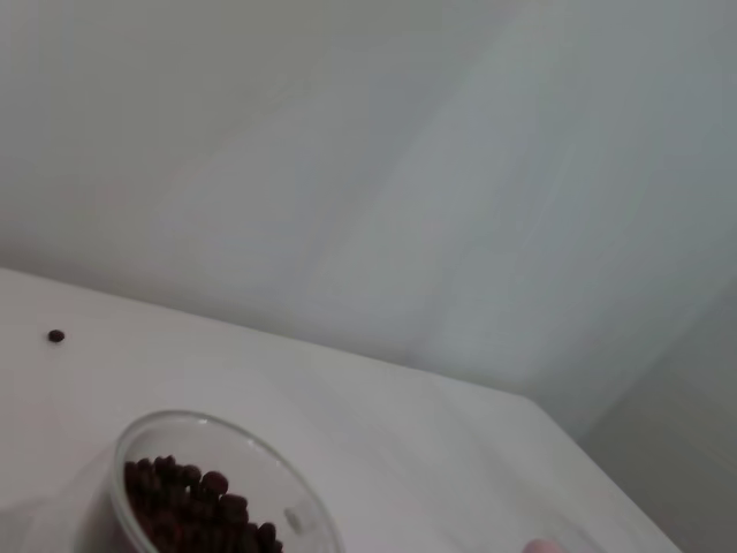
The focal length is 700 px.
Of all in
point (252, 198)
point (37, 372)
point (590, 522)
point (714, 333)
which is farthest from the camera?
point (714, 333)

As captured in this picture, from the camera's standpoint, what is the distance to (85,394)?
0.353 m

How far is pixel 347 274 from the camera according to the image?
600 millimetres

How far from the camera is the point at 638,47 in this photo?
62.7cm

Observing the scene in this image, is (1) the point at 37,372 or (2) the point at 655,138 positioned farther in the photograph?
(2) the point at 655,138

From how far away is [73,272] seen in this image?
0.446 m

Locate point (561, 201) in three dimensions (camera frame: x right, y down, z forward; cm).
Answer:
(20.0, -7.9, 70.4)

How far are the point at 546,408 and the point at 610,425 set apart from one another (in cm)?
13.1

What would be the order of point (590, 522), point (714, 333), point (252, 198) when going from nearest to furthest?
point (252, 198) < point (590, 522) < point (714, 333)

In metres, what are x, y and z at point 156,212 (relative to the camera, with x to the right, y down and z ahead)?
(-0.132, -0.043, 0.455)

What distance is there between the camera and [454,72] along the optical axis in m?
0.527

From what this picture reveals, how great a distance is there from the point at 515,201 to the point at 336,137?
23.3 centimetres

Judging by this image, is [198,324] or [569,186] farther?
[569,186]

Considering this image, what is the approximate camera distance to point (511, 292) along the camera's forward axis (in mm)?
761

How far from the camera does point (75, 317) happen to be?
0.404 metres

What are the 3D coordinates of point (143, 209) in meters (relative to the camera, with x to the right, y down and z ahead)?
(-0.138, -0.045, 0.448)

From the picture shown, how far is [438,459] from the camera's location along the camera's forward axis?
0.573 meters

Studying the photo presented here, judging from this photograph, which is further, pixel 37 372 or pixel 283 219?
pixel 283 219

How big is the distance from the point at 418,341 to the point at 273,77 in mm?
360

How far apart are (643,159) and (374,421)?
0.410 m

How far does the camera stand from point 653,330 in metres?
1.004

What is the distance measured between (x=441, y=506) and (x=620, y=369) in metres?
0.608

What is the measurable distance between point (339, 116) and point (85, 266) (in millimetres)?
196
